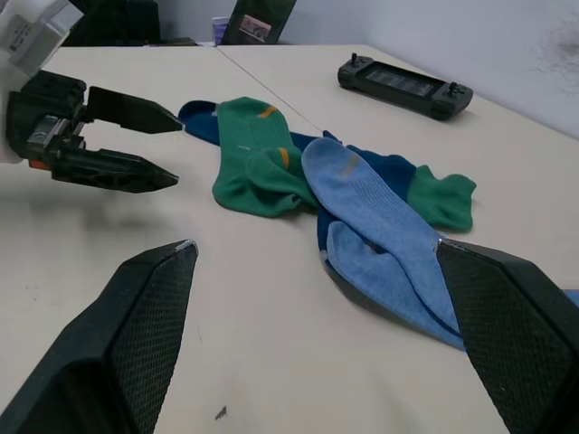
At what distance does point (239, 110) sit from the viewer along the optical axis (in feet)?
1.435

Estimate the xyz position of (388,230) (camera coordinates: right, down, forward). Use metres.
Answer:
(0.080, 0.011, 0.280)

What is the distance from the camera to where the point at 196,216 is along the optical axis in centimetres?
28.7

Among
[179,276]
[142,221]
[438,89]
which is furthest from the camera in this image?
[438,89]

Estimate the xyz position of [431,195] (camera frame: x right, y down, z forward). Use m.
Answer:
(0.142, -0.020, 0.345)

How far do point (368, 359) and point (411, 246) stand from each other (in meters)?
0.097

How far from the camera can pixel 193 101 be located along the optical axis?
0.432 m

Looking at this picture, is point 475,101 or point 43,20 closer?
point 43,20

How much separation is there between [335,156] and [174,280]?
27.3 cm

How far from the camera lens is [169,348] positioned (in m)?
0.080

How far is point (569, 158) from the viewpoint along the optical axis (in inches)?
19.39

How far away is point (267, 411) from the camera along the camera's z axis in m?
0.175

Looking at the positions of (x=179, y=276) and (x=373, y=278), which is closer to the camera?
(x=179, y=276)

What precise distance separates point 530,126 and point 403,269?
0.500 meters

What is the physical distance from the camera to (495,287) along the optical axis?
0.074m

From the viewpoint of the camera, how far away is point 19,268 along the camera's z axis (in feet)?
0.744

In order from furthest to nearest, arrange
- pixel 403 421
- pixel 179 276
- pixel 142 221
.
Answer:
pixel 142 221 → pixel 403 421 → pixel 179 276

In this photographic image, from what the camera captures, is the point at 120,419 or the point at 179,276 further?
the point at 179,276

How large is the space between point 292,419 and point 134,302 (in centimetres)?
14.1

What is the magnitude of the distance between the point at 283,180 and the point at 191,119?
180mm

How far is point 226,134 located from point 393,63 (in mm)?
534

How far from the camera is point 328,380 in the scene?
0.633ft

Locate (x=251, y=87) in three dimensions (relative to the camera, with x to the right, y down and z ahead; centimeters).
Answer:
(-5.6, -20.0, 54.7)
